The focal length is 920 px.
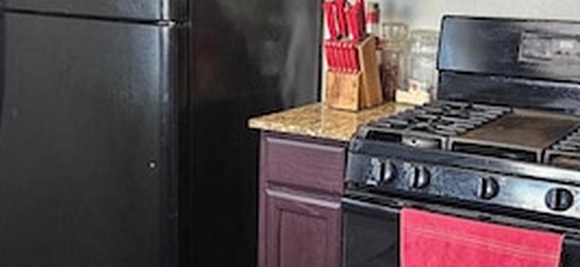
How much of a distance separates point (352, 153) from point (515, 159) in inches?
16.7

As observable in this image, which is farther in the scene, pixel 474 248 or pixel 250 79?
pixel 250 79

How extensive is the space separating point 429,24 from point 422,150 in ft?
2.58

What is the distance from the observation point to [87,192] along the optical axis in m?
2.67

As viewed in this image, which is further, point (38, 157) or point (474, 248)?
point (38, 157)

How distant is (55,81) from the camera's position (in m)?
2.66

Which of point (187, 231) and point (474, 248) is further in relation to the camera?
point (187, 231)

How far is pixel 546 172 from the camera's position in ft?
6.51

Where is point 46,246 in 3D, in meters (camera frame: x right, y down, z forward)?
(-0.73, 0.34, 2.81)

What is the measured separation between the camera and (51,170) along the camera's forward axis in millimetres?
2739

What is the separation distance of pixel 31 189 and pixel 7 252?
0.88 feet

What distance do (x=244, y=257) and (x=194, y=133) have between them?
0.47m

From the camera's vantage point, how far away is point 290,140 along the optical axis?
248cm

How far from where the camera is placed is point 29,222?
2.84 m

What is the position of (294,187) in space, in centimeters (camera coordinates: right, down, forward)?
(1, 15, 251)

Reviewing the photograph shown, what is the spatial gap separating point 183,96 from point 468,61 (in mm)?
842

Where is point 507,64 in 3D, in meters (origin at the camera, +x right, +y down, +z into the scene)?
(0.63, -0.20, 2.62)

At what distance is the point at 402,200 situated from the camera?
86.3 inches

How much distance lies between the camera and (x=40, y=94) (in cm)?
271

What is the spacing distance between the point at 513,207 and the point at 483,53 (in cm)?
74

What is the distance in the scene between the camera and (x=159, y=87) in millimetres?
2466
